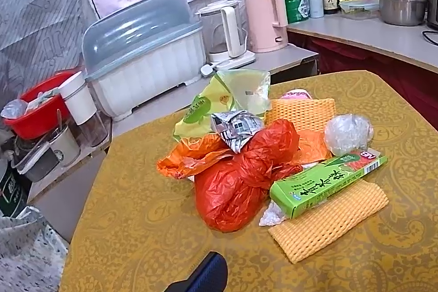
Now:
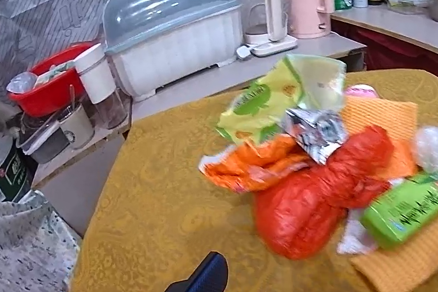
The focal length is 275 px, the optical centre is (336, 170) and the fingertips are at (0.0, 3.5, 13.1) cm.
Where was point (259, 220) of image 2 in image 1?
[197, 201]
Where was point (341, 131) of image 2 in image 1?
[254, 126]
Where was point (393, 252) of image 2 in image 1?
[298, 221]
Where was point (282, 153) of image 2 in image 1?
[210, 147]
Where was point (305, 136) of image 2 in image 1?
[225, 133]
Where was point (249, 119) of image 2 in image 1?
[197, 126]
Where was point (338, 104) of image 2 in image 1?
[264, 107]
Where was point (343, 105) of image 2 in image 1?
[270, 107]
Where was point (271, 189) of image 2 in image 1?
[202, 175]
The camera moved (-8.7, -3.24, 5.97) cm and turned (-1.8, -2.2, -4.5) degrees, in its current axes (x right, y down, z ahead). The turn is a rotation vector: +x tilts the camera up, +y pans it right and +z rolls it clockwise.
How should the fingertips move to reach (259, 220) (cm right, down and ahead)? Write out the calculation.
In image 1: (197, 201)
Lens distortion: too large to triangulate
Depth ≈ 25.2 cm
Right of the camera ≈ -7.3 cm
Down from the camera ≈ 4.7 cm
From the fingertips = (right, down, depth) − fingertips = (-7.3, 4.7, 25.2) − (0.0, 3.5, 13.1) = (-7.3, 1.2, 12.1) cm
Would the fingertips close on that exact spot? no
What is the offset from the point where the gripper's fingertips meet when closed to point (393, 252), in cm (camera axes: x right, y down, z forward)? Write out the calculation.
In image 1: (298, 221)
Lens distortion: small
With the camera's turn undone = (298, 221) rotated by (1.8, 2.2, 4.5) degrees = (305, 209)
Disparity in x = 305 − 393 = -88 px
Pixels from centre = 305 − 336 = -31 px
Depth = (focal length × move right − pixels from centre × move ahead) ÷ disparity = (275 × (-8.7) − (-31) × 5.97) ÷ (-88) = (-2392.5 − (-185.07)) ÷ (-88) = -2207.43 ÷ (-88) = 25.1 cm
Right of the camera ≈ 5.4 cm
Down from the camera ≈ 7.7 cm
From the fingertips = (right, down, depth) − fingertips = (5.4, 7.7, 25.1) − (0.0, 3.5, 13.1) = (5.4, 4.2, 12.0) cm
Would the fingertips close on that exact spot? no
